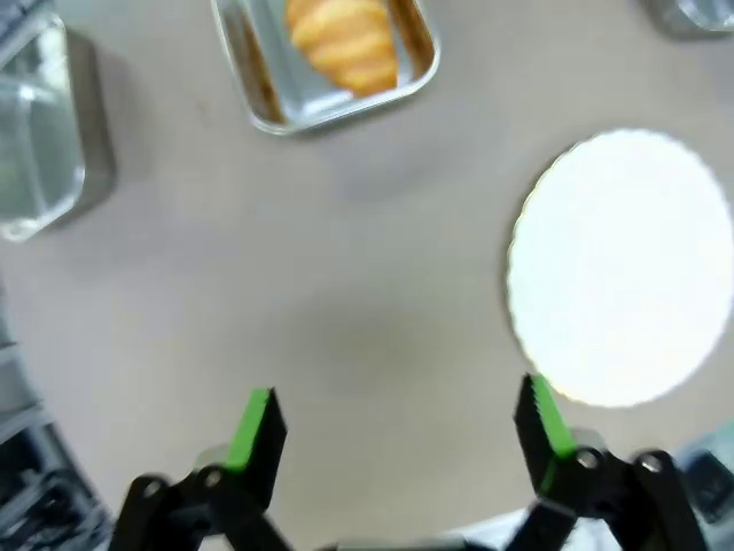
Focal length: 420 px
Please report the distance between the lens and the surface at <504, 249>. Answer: 30.2 centimeters
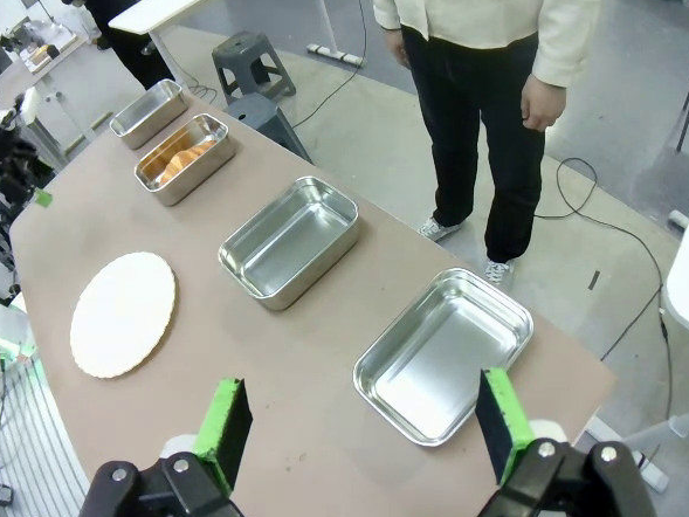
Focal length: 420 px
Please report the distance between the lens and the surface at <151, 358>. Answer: 56.5 centimeters
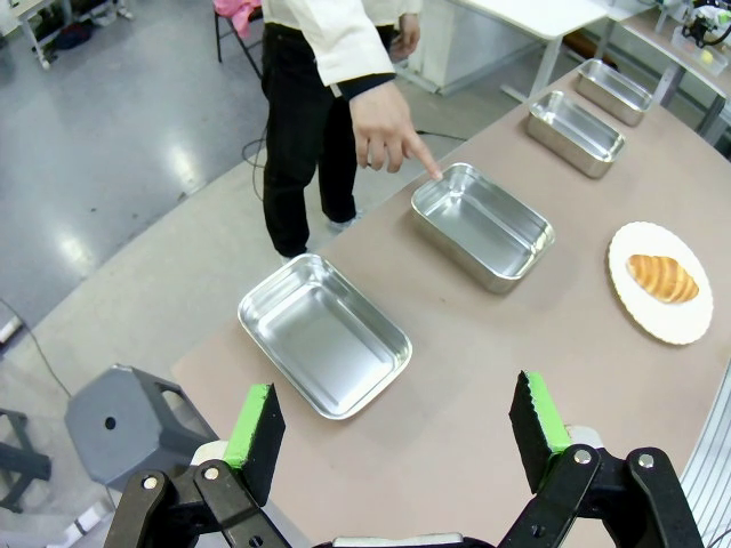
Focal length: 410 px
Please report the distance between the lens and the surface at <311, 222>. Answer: 168.4 centimeters
